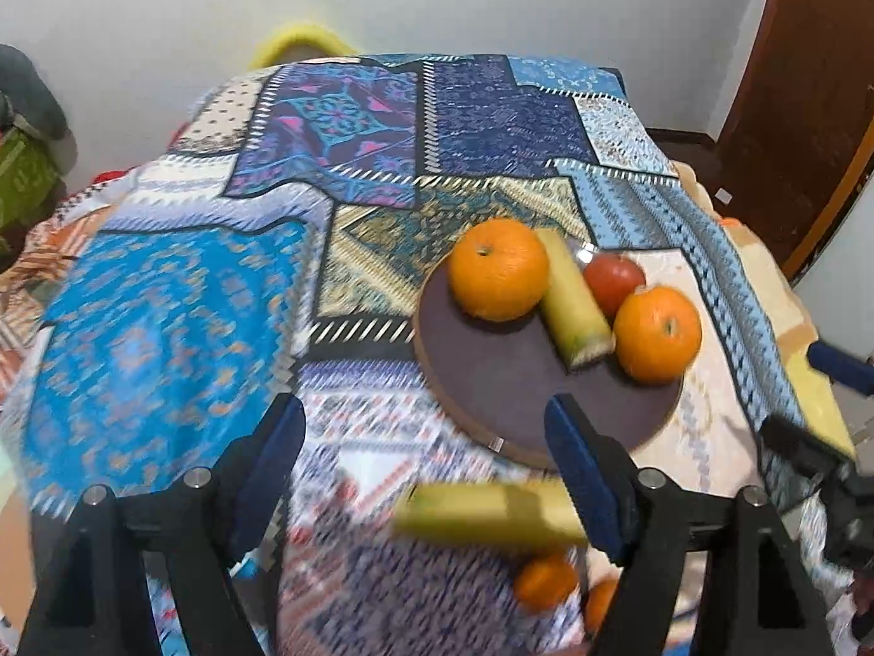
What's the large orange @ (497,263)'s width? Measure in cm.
About 6.3 centimeters
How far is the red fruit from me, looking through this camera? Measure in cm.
About 25.2 centimeters
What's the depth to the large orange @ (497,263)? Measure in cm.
About 23.3 centimeters
